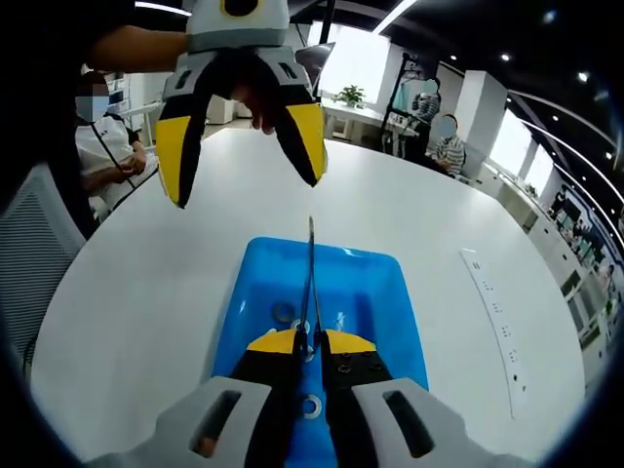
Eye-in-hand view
Comparing how far pixel [208, 131] and pixel [390, 147] are from the camera, the nearer is pixel [390, 147].
As the crow flies, pixel [370, 238] to pixel [168, 352] is 25.9 cm.
When pixel [314, 314] and pixel [443, 95] are compared by distance to the camera, the closer is pixel [314, 314].
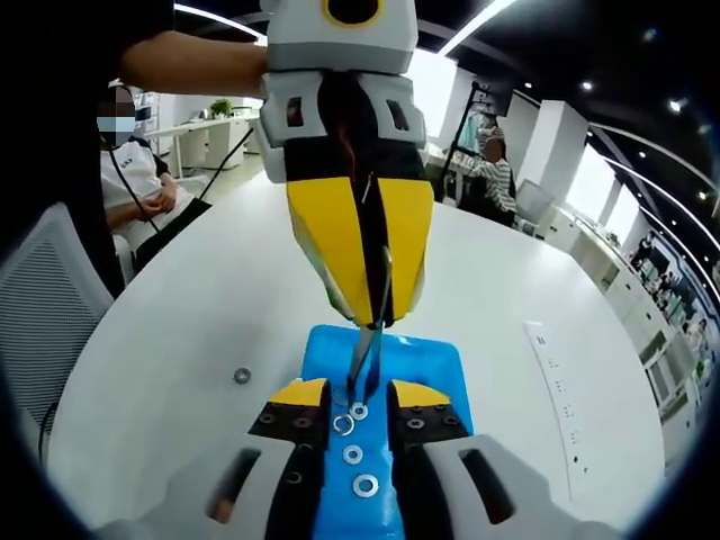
Comparing how far pixel [198, 241] and pixel [503, 358] are from the camera, the nearer is pixel [503, 358].
As the crow flies, pixel [452, 348] to pixel [503, 358] is 12.9 cm.
When pixel [317, 110] and pixel [529, 134] are compared by distance to the camera, the closer is pixel [317, 110].
